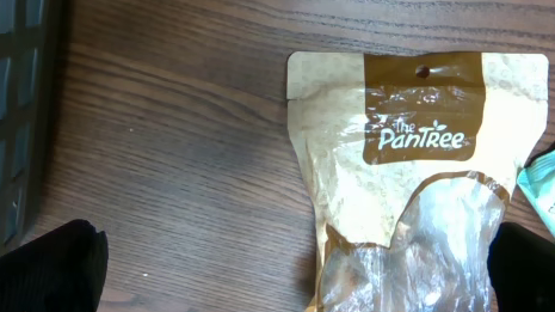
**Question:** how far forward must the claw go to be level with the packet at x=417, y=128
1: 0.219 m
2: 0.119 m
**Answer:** 2

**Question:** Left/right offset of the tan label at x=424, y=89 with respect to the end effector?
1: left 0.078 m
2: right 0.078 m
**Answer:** 2

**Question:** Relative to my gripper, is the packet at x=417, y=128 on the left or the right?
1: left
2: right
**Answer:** 2

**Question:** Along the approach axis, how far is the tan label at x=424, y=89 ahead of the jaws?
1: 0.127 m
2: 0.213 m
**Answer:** 1

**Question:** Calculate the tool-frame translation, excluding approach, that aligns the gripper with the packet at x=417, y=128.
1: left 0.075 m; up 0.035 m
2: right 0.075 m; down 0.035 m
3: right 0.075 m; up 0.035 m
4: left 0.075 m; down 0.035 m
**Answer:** 2

